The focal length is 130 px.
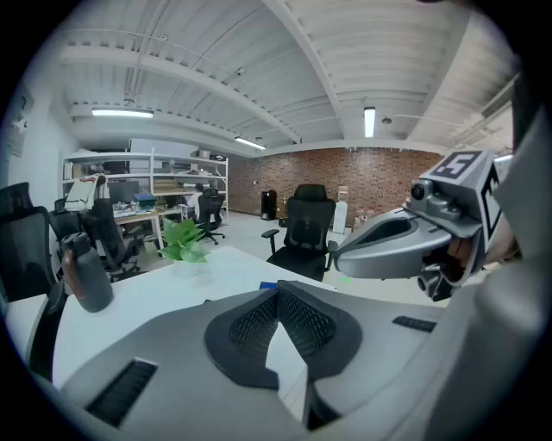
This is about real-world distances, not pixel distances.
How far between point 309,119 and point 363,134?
1632 millimetres

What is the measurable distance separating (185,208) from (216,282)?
8.594 feet

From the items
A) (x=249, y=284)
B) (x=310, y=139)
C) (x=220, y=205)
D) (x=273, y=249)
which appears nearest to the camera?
(x=249, y=284)

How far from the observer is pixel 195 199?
2214 millimetres

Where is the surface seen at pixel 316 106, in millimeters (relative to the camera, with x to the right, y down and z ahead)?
(820, -2317, 2164)

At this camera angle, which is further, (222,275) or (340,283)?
(340,283)

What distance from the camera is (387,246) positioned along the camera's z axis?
8.3cm

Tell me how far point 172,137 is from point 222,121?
1.32 m

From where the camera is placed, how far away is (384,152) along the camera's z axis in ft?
9.17

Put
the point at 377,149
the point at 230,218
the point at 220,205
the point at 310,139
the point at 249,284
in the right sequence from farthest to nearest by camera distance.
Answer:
1. the point at 230,218
2. the point at 310,139
3. the point at 377,149
4. the point at 220,205
5. the point at 249,284

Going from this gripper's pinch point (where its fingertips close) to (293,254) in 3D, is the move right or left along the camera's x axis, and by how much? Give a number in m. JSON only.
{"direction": "right", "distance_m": 0.160}

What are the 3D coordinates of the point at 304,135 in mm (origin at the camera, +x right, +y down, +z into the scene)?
(839, -2595, 3693)

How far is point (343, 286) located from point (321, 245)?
2.403 ft

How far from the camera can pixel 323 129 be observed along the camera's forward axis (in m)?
3.18

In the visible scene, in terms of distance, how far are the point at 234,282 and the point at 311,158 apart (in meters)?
4.21

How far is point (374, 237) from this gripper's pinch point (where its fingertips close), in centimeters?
9.8

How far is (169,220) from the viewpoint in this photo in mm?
310

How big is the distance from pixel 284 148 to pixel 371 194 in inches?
123.57

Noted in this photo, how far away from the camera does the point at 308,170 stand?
13.002 ft

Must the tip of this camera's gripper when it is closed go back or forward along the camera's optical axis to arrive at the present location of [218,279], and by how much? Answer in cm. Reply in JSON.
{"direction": "forward", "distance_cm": 31.4}

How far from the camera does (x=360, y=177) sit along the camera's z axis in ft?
10.59

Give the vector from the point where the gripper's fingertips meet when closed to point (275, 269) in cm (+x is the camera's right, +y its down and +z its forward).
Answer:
(-1.6, 16.4, 41.3)

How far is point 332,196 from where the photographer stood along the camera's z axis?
3697mm

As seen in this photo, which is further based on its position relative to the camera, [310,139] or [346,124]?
[310,139]

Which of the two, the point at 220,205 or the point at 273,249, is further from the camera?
the point at 220,205

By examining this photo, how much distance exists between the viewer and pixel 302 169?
4063mm

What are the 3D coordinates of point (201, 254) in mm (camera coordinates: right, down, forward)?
(-216, 106, 333)
